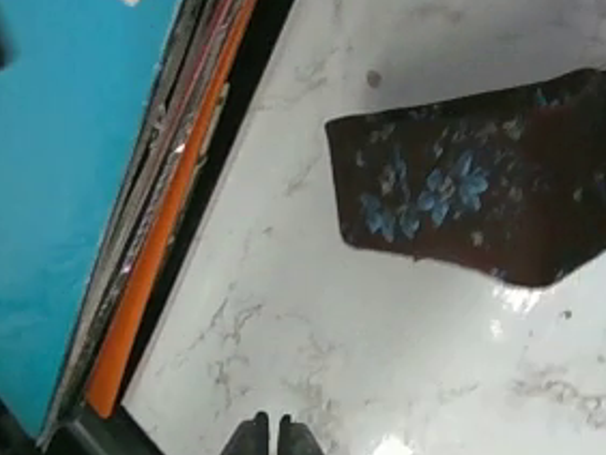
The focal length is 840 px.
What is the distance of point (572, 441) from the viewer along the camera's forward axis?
237mm

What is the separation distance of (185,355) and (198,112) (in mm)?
107

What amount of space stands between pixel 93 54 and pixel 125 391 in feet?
0.508

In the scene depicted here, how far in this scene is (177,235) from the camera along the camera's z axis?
31.7 centimetres

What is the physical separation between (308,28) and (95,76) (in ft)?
0.224

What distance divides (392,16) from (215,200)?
0.095 metres

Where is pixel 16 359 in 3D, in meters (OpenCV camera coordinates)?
(-0.119, 0.055, 0.343)

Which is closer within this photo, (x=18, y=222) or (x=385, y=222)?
(x=385, y=222)

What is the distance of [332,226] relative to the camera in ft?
0.905

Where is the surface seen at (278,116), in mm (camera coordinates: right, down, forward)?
(-8, -36, 282)

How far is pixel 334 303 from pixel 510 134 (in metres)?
0.131

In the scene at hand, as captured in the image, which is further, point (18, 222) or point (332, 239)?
point (18, 222)

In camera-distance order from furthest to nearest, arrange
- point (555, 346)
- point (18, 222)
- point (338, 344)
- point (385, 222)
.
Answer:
1. point (18, 222)
2. point (338, 344)
3. point (555, 346)
4. point (385, 222)

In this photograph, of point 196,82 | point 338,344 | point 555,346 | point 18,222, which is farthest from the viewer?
point 18,222

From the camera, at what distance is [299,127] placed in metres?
0.278

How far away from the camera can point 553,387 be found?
23.8cm

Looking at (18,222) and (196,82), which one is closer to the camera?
(196,82)

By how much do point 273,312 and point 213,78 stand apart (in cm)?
8.5

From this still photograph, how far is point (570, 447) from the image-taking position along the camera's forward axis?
23.7cm

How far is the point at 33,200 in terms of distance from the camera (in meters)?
0.308

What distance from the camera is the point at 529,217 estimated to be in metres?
0.163

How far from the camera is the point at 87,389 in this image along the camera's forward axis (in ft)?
1.155

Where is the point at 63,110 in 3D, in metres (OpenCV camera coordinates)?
(-0.080, -0.039, 0.284)
